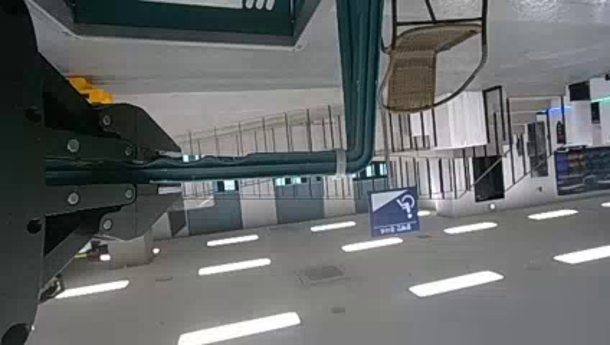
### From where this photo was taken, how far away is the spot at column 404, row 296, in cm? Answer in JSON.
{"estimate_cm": 365.2}

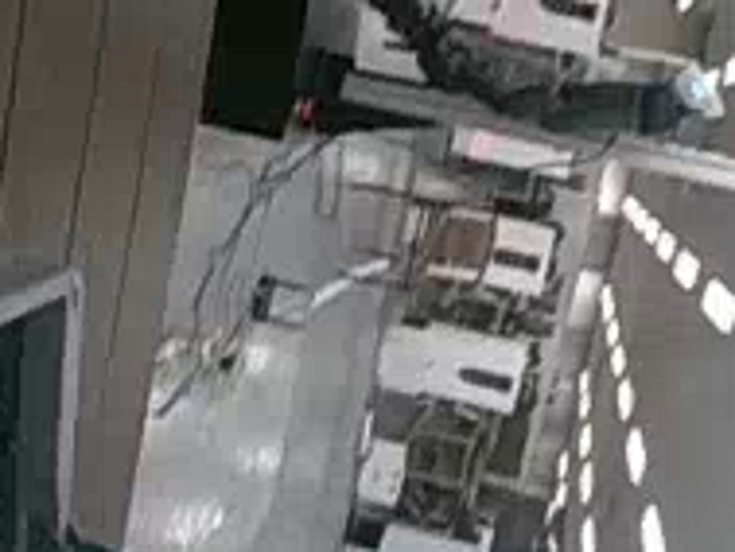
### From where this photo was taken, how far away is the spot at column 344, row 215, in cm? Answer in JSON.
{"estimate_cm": 427.6}

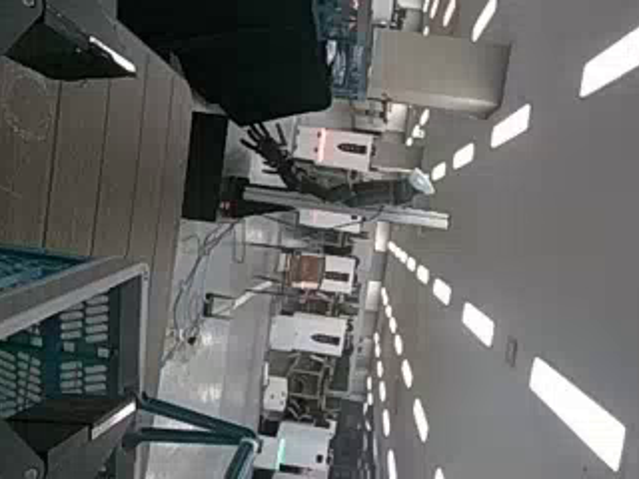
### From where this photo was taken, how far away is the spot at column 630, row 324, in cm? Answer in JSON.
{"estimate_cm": 230.2}

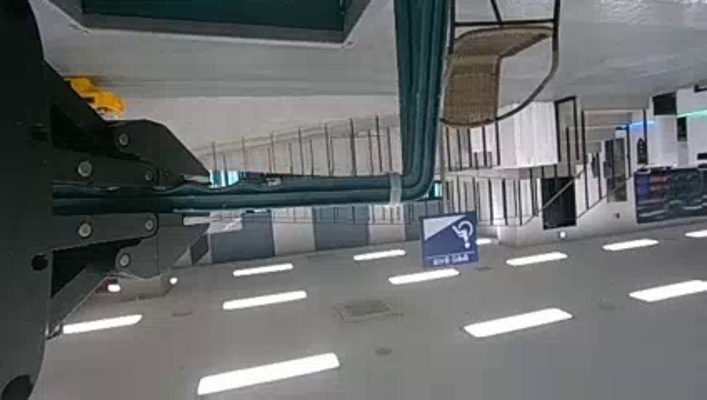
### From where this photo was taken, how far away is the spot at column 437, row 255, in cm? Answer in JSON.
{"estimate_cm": 396.6}

